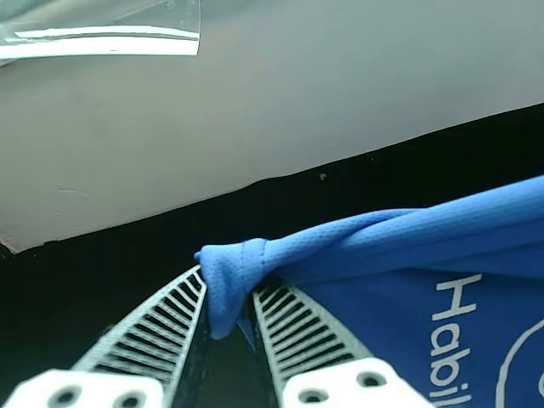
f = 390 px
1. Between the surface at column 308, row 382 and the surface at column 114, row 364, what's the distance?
About 4.2 centimeters.
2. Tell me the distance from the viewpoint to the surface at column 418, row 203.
About 42.9 centimeters.
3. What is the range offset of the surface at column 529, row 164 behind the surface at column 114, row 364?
About 33.2 centimeters.
